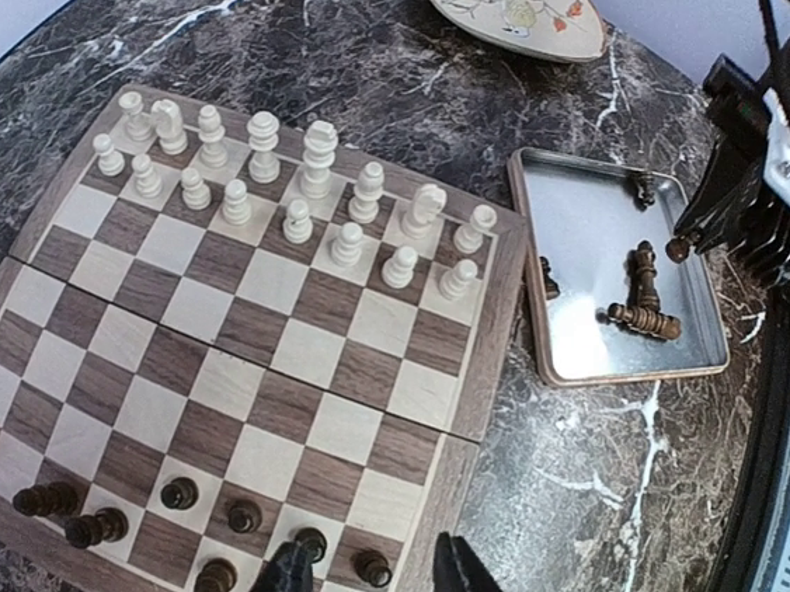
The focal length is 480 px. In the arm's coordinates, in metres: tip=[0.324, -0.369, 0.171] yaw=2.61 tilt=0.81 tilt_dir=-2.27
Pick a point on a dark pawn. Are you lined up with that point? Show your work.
Dark pawn: at (216, 577)
Spot straight below the gripper: (327, 519)
Error right in the picture ≈ -0.050 m
Error up in the picture ≈ -0.026 m
Picture right, in the arm's axes = (cos(yaw), sin(yaw)) = (cos(2.61), sin(2.61)) = (-0.862, 0.507)
Picture up, in the arm's axes = (-sin(yaw), cos(yaw)) = (-0.507, -0.862)
Move = error right * picture right + error up * picture up = -0.050 * (-0.862, 0.507) + (-0.026) * (-0.507, -0.862) = (0.056, -0.003) m
Target = tip + move = (0.324, -0.369) + (0.056, -0.003) = (0.380, -0.372) m
Length of the move = sqrt(0.056^2 + (-0.003)^2) = 0.056 m
Lined up (within 0.02 m)? 0.056 >= 0.02, so no
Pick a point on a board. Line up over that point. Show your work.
Board: at (152, 344)
Spot straight below the gripper: (327, 519)
Error right in the picture ≈ -0.090 m
Error up in the picture ≈ 0.083 m
Picture right, in the arm's axes = (cos(yaw), sin(yaw)) = (cos(2.61), sin(2.61)) = (-0.862, 0.507)
Picture up, in the arm's axes = (-sin(yaw), cos(yaw)) = (-0.507, -0.862)
Move = error right * picture right + error up * picture up = -0.090 * (-0.862, 0.507) + 0.083 * (-0.507, -0.862) = (0.035, -0.117) m
Target = tip + move = (0.324, -0.369) + (0.035, -0.117) = (0.359, -0.486) m
Length of the move = sqrt(0.035^2 + (-0.117)^2) = 0.122 m
Lined up to begin with (within 0.02 m)? 0.122 >= 0.02, so no
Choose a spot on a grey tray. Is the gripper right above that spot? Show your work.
Grey tray: at (581, 212)
Spot straight below the gripper: (327, 519)
Error right in the picture ≈ 0.185 m
Error up in the picture ≈ 0.196 m
Picture right, in the arm's axes = (cos(yaw), sin(yaw)) = (cos(2.61), sin(2.61)) = (-0.862, 0.507)
Picture up, in the arm's axes = (-sin(yaw), cos(yaw)) = (-0.507, -0.862)
Move = error right * picture right + error up * picture up = 0.185 * (-0.862, 0.507) + 0.196 * (-0.507, -0.862) = (-0.259, -0.075) m
Target = tip + move = (0.324, -0.369) + (-0.259, -0.075) = (0.065, -0.444) m
Length of the move = sqrt((-0.259)^2 + (-0.075)^2) = 0.270 m
Lined up (within 0.02 m)? 0.270 >= 0.02, so no
